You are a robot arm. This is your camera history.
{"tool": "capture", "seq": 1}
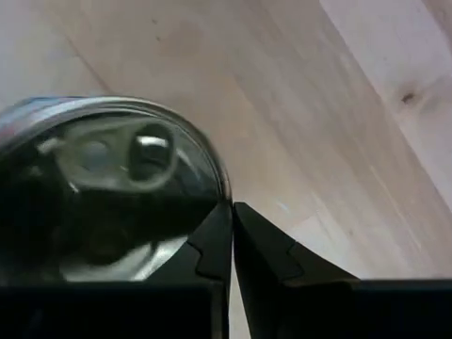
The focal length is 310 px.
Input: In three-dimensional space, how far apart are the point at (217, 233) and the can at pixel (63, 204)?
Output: Close to 8.4 centimeters.
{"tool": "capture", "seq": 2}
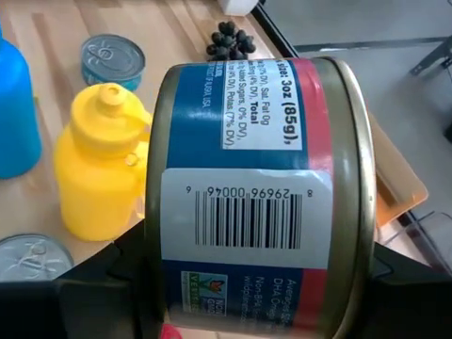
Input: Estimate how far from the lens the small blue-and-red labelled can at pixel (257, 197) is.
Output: About 5.9 centimeters from the camera.
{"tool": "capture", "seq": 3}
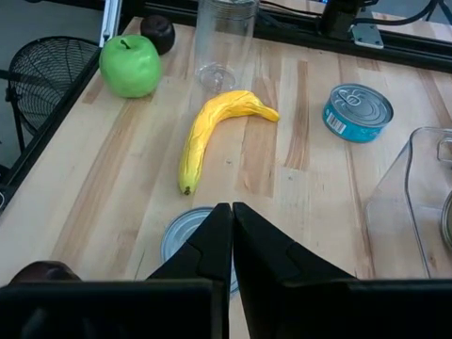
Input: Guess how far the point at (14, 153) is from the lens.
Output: Approximately 127.6 centimeters.
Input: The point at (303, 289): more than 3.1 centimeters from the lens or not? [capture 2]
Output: Yes.
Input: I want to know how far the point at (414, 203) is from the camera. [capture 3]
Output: I'd say 37.3 centimeters.
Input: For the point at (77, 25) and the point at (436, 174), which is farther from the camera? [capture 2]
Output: The more distant is the point at (436, 174).
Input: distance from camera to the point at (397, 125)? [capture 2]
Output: It's roughly 225.3 centimeters from the lens.
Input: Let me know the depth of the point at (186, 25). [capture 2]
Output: That's 54.8 centimeters.
